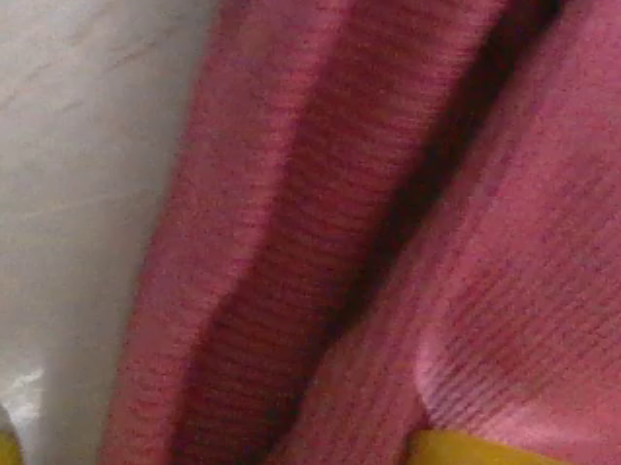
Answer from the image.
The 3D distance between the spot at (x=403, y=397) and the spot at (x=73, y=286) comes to 40 millimeters.
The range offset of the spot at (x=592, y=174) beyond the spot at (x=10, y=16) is 20 millimeters.
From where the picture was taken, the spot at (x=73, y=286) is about 86 millimeters away.
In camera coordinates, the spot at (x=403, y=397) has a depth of 89 millimeters.
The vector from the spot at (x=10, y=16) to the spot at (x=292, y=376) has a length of 52 millimeters.
